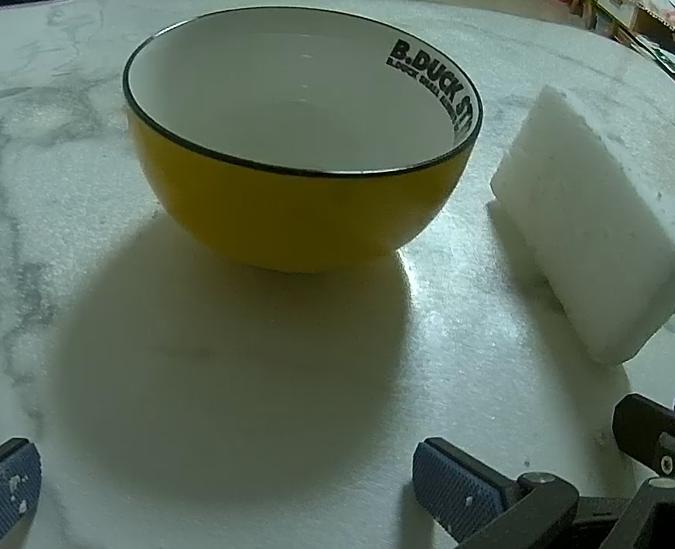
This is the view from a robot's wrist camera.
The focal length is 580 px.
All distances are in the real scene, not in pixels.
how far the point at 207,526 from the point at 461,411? 0.088 m
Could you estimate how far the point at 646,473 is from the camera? 0.170 m
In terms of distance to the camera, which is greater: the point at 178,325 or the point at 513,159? the point at 513,159
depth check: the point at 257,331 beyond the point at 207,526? yes
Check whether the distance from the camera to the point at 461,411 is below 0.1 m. no
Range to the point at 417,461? 0.148 m
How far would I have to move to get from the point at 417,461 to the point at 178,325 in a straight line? 0.093 m
